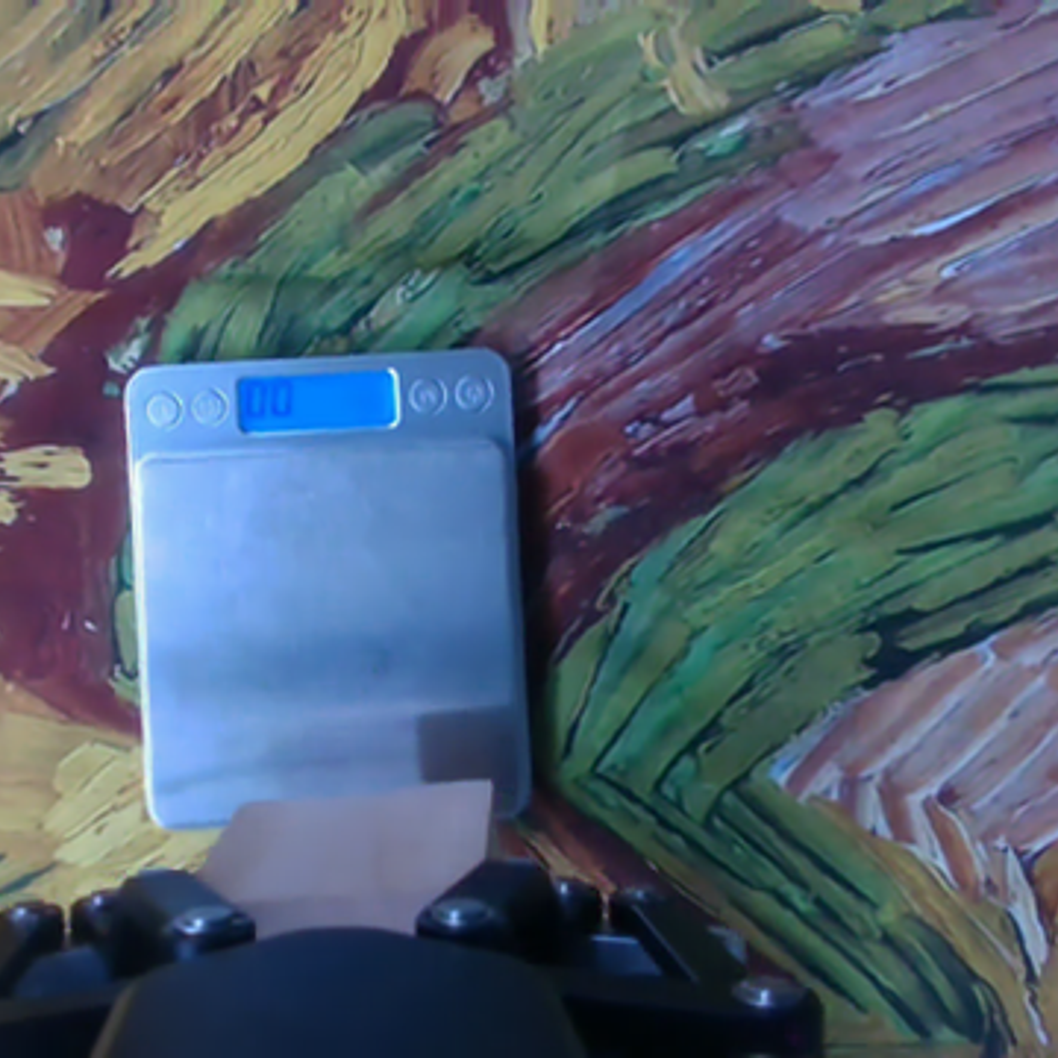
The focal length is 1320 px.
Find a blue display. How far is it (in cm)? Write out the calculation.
Pixel: (286, 401)
Edges: (238, 406), (394, 398)
Size in pixels = √((394 − 238)² + (406 − 398)²) = 156 px
Actual size ≈ 4.1 cm
Distance from the camera = focal length × actual size / size in pixels = 1320 × 4.1 / 156 = 34.7 cm
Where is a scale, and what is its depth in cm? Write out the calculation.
Pixel: (321, 468)
Edges: (139, 600), (514, 581)
Size in pixels = √((514 − 139)² + (600 − 581)²) = 375 px
Actual size ≈ 9.8 cm
Distance from the camera = focal length × actual size / size in pixels = 1320 × 9.8 / 375 = 34.5 cm
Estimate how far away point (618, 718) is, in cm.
35.2
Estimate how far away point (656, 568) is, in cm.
35.1
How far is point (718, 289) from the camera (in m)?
0.348
